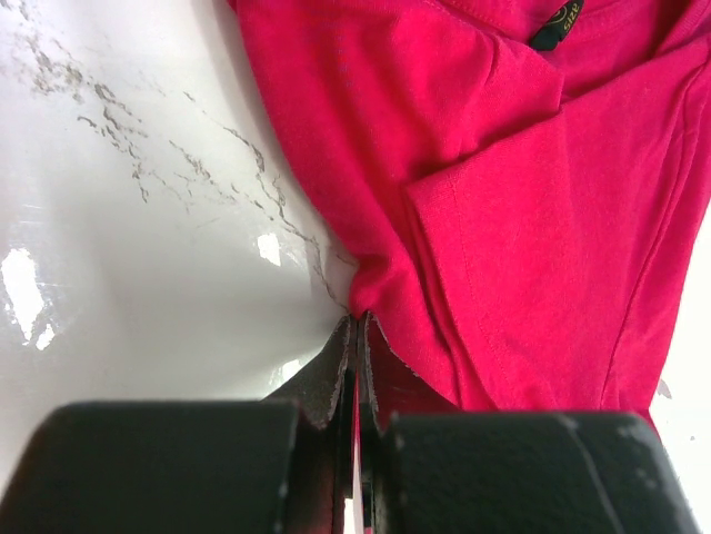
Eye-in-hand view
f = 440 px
Input: So if I just push forward from here, do I pass within 0.031 m of the red cloth at (514, 191)?
A) Yes
B) No
Output: B) No
Input: How far forward must the end effector still travel before its fingertips come level with the red cloth at (514, 191)?
A) 0.104 m
B) 0.025 m
C) 0.051 m
Output: C) 0.051 m
